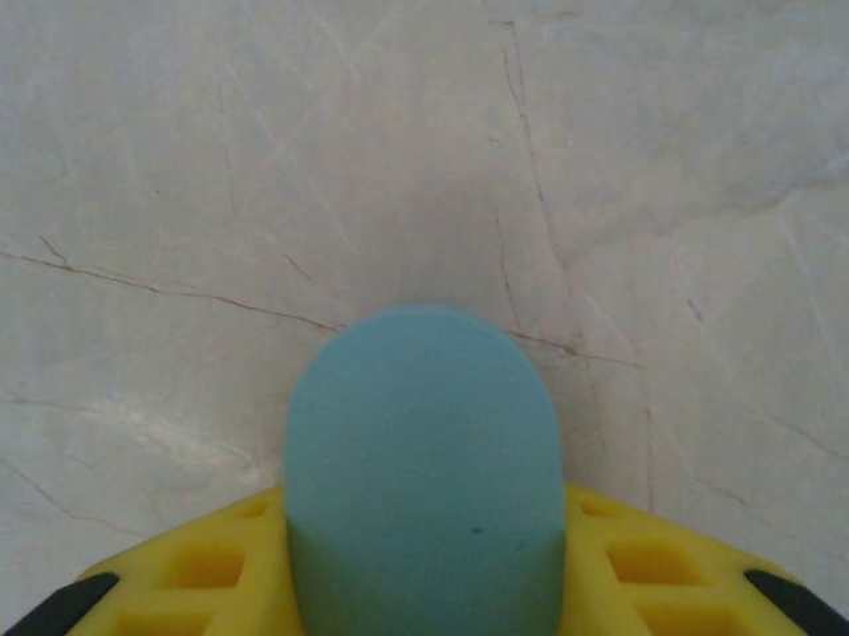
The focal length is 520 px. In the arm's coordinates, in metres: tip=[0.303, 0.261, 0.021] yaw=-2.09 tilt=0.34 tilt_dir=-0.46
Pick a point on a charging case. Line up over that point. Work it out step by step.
Charging case: at (425, 464)
Where the gripper would land: (426, 516)
Offset right in the picture ~ 0.000 m
Offset up in the picture ~ 0.016 m
Picture right, in the arm's axes = (cos(yaw), sin(yaw)) = (cos(-2.09), sin(-2.09)) = (-0.496, -0.868)
Picture up, in the arm's axes = (-sin(yaw), cos(yaw)) = (0.868, -0.496)
Move = offset right * picture right + offset up * picture up = 0.000 * (-0.496, -0.868) + 0.016 * (0.868, -0.496) = (0.014, -0.008) m
Target = tip + move = (0.303, 0.261) + (0.014, -0.008) = (0.317, 0.253) m
Distance to move = sqrt(0.014**2 + (-0.008)**2) = 0.016 m
Already lined up (within 0.02 m)? 0.016 < 0.02, so yes
